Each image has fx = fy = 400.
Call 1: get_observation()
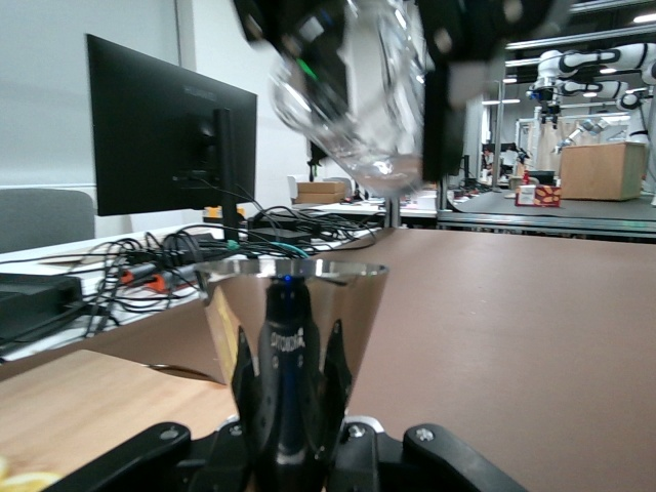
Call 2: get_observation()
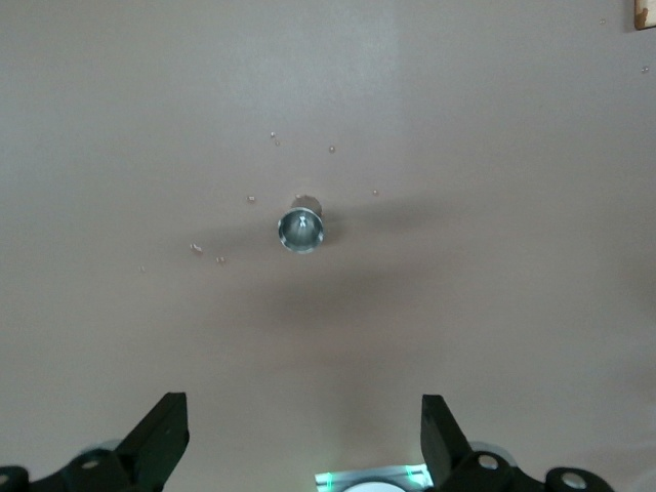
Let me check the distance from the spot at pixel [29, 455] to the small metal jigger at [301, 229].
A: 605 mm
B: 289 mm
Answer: A
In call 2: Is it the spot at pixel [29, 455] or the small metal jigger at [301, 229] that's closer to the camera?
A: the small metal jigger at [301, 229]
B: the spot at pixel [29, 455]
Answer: A
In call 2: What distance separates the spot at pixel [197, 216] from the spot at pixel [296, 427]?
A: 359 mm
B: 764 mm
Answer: A
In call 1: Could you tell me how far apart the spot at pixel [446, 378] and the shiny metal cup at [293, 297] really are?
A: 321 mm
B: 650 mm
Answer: A
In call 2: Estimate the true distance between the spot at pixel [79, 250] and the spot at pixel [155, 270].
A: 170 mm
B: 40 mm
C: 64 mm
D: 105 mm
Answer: D
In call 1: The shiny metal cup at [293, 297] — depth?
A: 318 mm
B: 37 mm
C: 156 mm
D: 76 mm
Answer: D
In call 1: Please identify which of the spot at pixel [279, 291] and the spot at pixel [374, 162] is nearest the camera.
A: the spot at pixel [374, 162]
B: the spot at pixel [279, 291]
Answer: B
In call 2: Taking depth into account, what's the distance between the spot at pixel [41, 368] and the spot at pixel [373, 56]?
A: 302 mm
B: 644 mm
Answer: B
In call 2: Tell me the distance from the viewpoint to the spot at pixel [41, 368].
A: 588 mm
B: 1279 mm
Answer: A
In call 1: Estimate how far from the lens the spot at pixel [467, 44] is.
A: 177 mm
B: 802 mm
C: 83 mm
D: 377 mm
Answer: A
